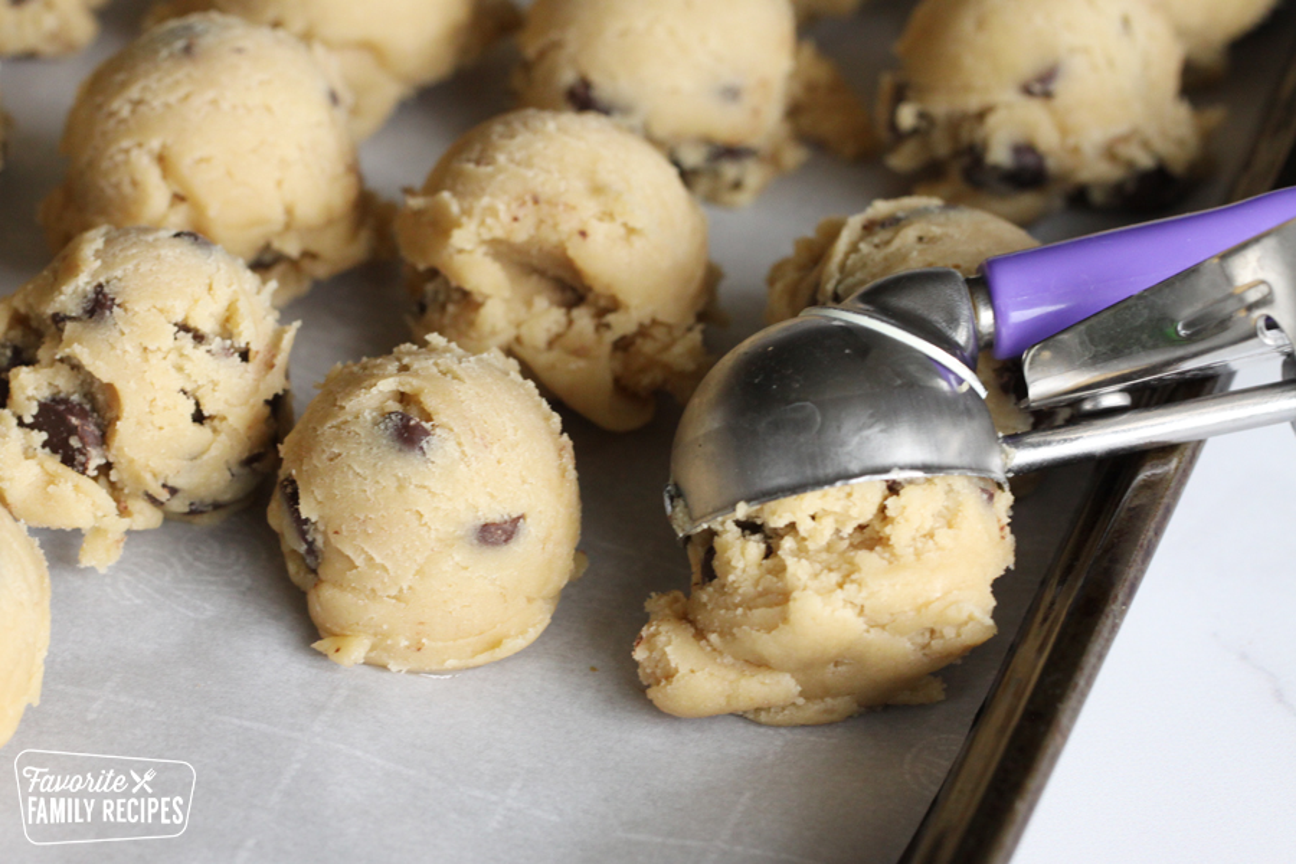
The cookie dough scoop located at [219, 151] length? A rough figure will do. About 47mm, I think.
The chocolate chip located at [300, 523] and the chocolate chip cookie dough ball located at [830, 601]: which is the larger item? the chocolate chip cookie dough ball
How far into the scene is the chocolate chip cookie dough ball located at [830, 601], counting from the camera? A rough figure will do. It's roughly 231mm from the lens.
